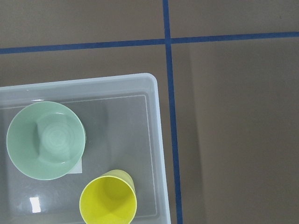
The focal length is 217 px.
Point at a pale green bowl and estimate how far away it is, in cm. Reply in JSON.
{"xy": [46, 140], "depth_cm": 37.5}
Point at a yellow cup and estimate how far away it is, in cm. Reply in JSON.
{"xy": [107, 201], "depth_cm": 35.6}
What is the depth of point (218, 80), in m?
0.38
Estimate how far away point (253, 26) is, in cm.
38.8
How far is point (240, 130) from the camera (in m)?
0.38
